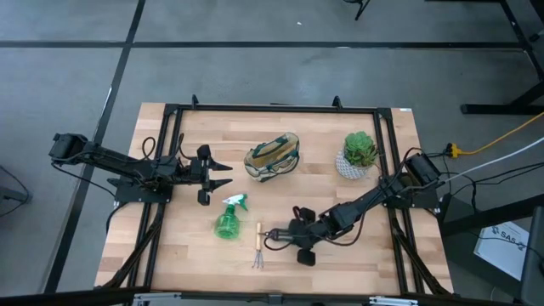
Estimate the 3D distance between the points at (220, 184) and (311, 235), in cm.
32.5
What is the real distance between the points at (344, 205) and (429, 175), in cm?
22.6
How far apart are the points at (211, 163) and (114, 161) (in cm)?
27.6
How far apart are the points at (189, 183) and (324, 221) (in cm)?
43.0
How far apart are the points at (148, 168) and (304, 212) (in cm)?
52.7
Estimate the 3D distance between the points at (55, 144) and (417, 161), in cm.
97.6
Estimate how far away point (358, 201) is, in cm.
73.4
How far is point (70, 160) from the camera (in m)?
0.752
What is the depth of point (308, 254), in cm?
85.3
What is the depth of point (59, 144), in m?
0.756
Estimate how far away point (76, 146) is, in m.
0.783
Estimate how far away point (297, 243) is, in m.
0.889
